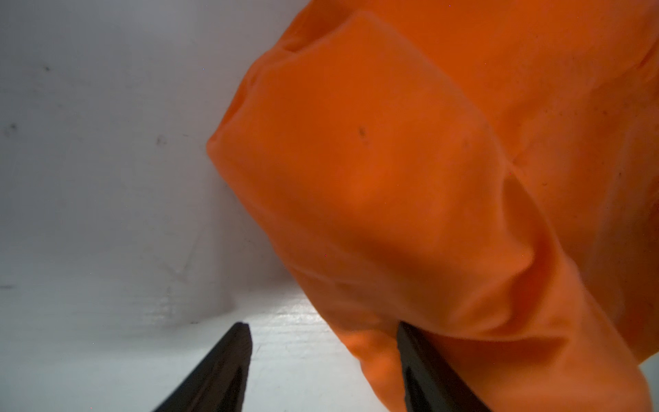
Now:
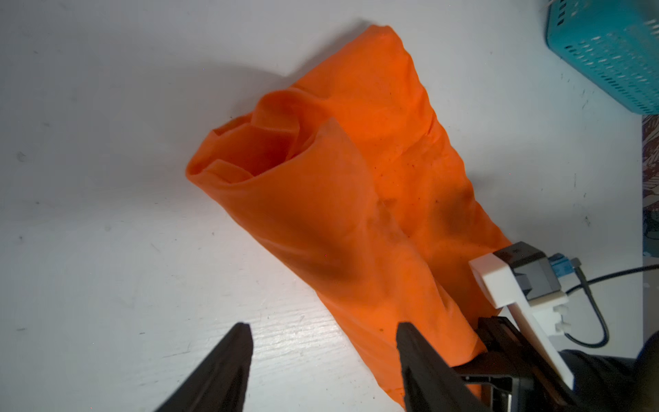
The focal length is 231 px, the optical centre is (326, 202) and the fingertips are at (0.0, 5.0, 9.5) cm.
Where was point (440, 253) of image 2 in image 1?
[607, 276]
